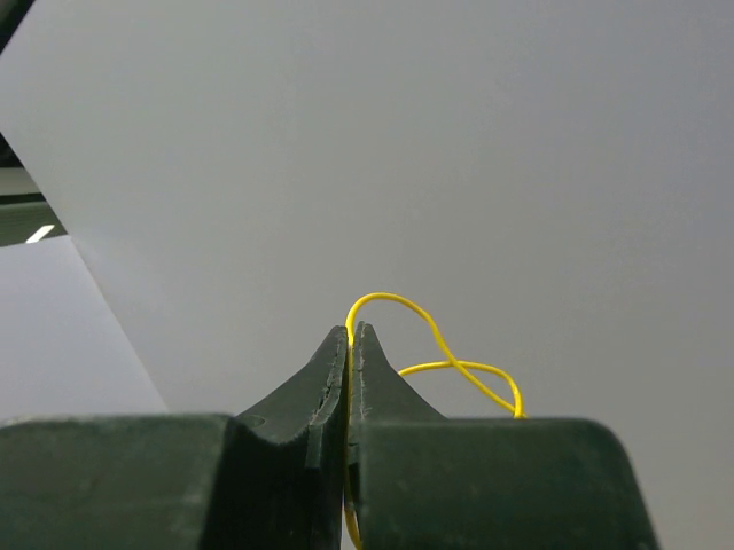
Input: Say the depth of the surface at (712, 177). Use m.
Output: 0.416 m
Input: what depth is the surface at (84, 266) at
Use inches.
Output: 31.9 in
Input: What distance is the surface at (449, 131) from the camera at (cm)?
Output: 49.8 cm
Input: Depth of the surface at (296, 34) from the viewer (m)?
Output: 0.517 m
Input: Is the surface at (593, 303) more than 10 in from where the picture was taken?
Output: Yep
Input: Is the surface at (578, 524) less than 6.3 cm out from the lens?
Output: Yep
